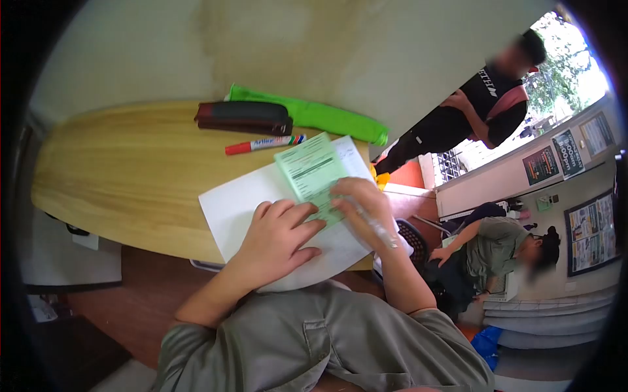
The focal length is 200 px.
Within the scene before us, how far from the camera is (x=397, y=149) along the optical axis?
3.916 ft

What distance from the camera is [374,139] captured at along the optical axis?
393 mm

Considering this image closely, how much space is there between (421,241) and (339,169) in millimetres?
1016

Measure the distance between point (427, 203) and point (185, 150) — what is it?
187.0 centimetres

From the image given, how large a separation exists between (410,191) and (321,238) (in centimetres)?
159.5

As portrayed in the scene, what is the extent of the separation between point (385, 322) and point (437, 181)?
1957mm

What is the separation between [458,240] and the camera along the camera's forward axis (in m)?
1.01

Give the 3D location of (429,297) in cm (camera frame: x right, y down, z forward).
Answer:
(19.6, 17.4, 30.0)

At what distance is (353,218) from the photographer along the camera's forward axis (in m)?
0.28

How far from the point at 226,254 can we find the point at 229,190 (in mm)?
100

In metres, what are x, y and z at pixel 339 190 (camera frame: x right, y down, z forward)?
(0.025, -0.017, 0.292)

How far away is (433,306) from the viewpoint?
1.002 ft

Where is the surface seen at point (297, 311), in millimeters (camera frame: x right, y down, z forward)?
(-32, 139, 229)

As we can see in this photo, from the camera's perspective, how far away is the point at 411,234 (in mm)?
1132

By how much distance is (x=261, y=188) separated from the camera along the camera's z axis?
0.997ft

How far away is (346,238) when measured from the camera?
12.84 inches

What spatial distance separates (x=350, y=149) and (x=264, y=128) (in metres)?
0.17

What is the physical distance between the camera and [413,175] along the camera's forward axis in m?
1.85
